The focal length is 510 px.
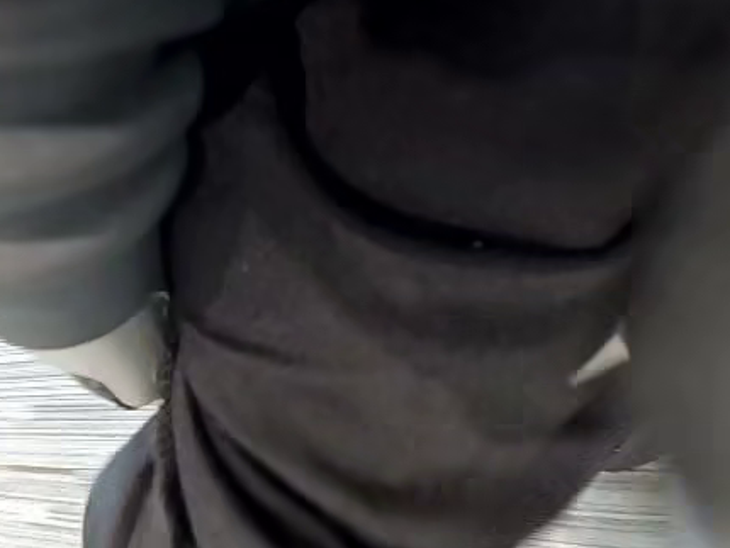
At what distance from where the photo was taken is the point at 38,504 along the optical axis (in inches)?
34.08

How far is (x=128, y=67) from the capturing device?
58 millimetres

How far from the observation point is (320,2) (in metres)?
0.077

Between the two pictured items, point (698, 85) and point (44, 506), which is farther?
point (44, 506)

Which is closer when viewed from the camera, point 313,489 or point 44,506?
point 313,489

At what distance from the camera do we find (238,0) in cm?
6.8

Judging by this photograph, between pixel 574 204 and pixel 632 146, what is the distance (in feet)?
0.039

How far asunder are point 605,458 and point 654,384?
1.06 inches

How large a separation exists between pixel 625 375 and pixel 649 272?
0.117 ft

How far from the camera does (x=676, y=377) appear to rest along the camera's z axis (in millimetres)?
100

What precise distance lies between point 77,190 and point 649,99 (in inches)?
3.26

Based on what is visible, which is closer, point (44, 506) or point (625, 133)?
point (625, 133)

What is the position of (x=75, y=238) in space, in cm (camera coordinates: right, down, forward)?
(-4.0, -0.5, 6.7)

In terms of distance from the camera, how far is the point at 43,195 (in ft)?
0.194

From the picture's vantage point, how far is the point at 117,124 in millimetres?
59

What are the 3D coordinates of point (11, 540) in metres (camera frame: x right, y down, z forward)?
(-0.691, 0.523, 0.888)

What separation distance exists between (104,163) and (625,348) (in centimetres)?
9.4

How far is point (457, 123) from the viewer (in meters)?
0.079

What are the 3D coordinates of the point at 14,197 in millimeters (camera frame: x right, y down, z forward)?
(-43, -9, 58)

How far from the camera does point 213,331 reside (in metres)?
0.079
